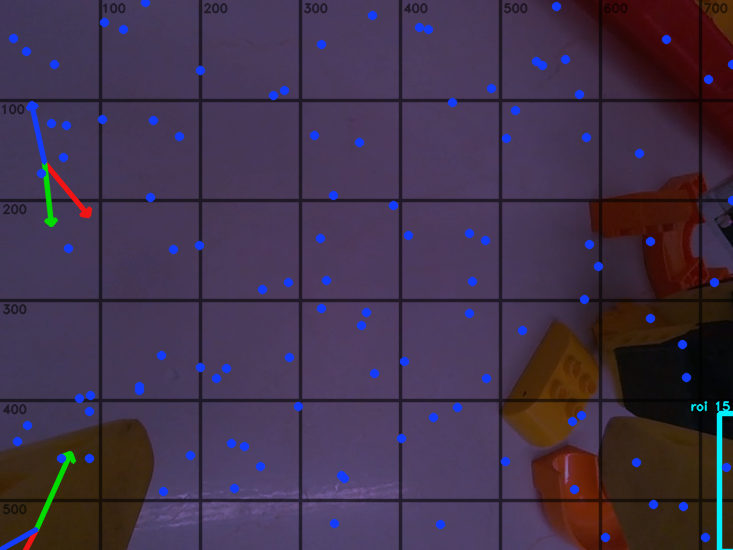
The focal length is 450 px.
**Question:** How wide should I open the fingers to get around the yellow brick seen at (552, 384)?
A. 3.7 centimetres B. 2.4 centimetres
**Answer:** A

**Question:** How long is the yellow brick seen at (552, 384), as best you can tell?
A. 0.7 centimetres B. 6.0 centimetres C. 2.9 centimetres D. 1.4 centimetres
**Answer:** B

